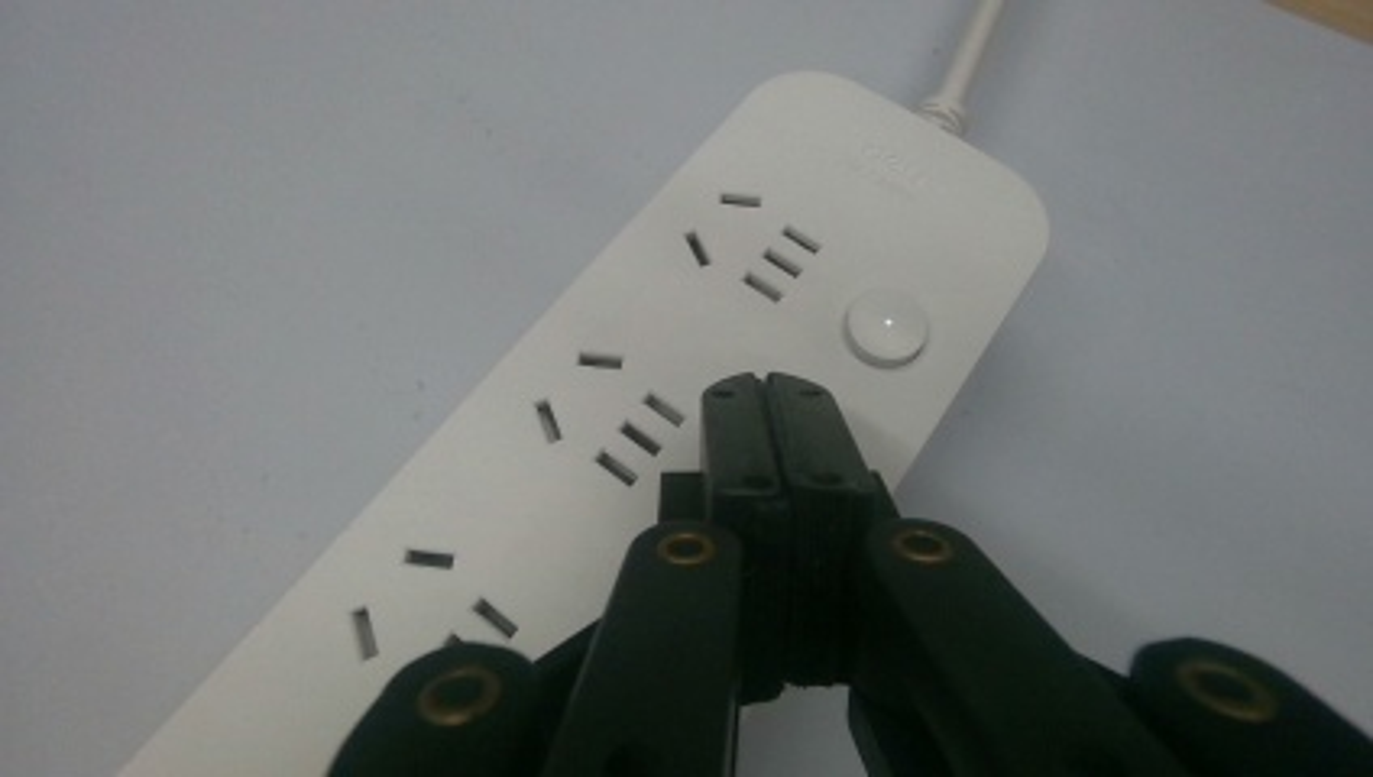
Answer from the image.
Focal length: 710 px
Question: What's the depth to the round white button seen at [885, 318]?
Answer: Approximately 12.3 centimeters

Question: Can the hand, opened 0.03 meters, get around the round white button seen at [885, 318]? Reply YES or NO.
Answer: YES

